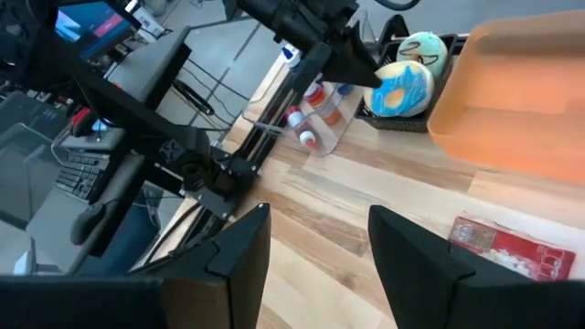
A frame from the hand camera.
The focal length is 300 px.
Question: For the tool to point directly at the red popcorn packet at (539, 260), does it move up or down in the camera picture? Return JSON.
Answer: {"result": "down"}

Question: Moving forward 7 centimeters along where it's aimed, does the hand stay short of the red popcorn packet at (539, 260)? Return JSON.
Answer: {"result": true}

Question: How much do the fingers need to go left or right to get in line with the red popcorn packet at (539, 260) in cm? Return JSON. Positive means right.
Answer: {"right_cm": 23.0}

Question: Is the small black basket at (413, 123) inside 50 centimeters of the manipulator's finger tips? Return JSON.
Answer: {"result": true}

